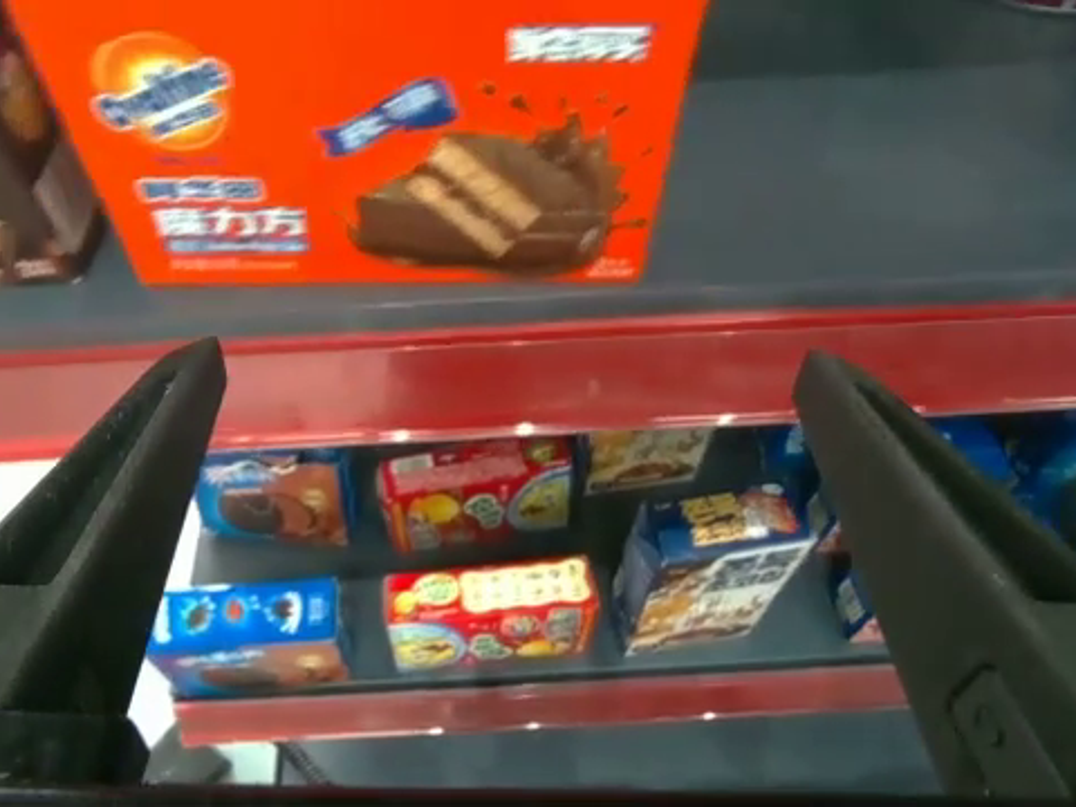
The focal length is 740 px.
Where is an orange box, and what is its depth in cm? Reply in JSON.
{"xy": [353, 142], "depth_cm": 19.2}
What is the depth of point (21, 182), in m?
0.20
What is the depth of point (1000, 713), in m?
0.08
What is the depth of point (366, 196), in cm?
20.5
